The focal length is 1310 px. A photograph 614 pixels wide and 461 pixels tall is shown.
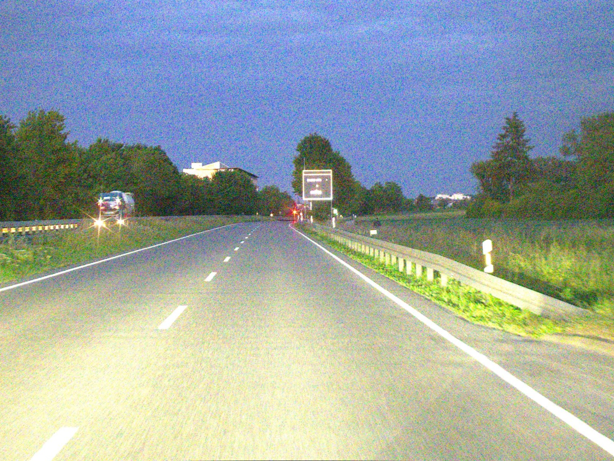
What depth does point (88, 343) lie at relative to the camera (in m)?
14.7

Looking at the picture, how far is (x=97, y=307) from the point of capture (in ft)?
65.4

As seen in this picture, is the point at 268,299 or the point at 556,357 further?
the point at 268,299

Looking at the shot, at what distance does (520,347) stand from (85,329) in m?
5.44

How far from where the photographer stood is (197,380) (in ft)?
38.3

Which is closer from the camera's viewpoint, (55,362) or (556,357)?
(55,362)

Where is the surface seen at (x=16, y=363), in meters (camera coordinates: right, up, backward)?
(-2.80, -1.28, -12.66)

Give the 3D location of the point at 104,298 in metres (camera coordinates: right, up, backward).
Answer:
(-3.37, -1.13, -21.81)

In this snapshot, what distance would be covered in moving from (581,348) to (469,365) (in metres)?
2.08

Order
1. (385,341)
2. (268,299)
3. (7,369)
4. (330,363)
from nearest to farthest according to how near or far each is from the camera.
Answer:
1. (7,369)
2. (330,363)
3. (385,341)
4. (268,299)

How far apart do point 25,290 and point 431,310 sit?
7.99 metres

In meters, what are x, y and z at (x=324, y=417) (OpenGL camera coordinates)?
(0.13, -1.36, -9.68)

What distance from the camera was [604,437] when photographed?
29.4 feet

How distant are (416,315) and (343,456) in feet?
36.9

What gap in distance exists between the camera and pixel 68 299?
21.6 metres

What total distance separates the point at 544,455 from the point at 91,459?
111 inches

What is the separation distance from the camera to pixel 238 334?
52.7 feet

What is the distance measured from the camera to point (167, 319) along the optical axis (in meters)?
17.9

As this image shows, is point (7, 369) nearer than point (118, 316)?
Yes

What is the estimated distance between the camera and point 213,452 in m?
8.25

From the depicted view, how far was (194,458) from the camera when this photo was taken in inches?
318

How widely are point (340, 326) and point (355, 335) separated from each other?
129 cm

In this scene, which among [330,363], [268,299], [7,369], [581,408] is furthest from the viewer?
[268,299]
